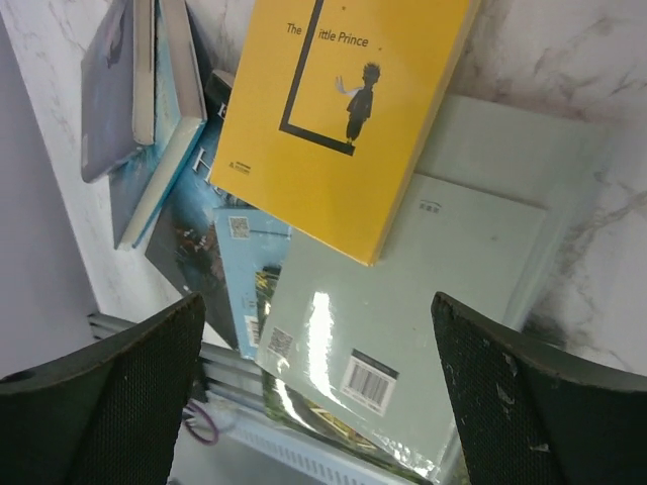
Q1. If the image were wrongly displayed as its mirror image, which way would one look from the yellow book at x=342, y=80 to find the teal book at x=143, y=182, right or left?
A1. Right

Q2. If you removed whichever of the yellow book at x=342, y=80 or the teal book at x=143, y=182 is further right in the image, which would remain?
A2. The teal book

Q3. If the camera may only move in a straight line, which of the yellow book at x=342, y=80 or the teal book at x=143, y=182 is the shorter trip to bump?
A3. The yellow book

